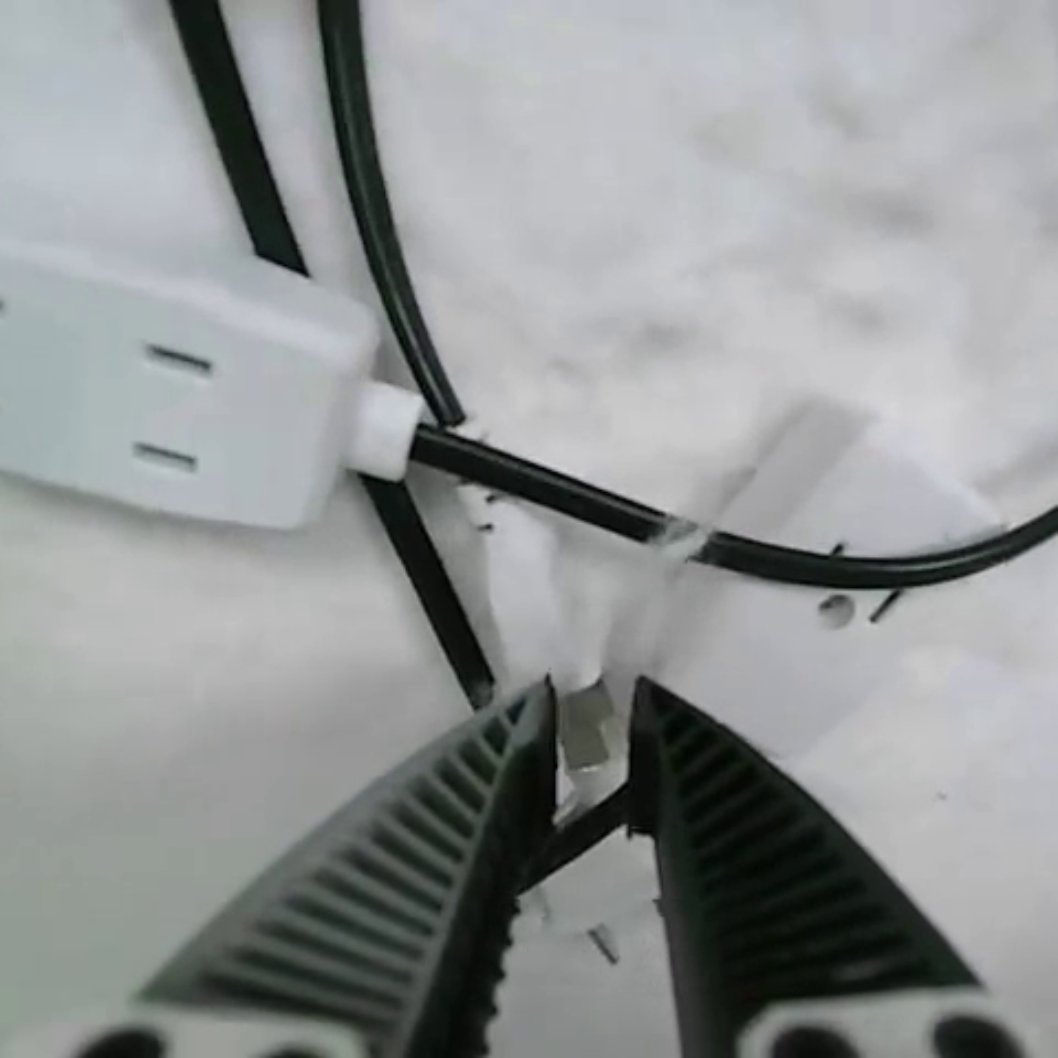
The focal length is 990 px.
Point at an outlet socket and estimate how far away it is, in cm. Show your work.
Location: (122, 397)
Endpoints: (114, 499), (148, 254)
Size in the image = √((148 − 114)² + (499 − 254)²) = 247 px
True size ≈ 3.1 cm
Distance from the camera = focal length × true size ÷ size in the image = 990 × 3.1 ÷ 247 = 12.4 cm
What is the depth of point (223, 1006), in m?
0.079
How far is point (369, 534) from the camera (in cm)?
16.1
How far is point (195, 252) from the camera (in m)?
0.131
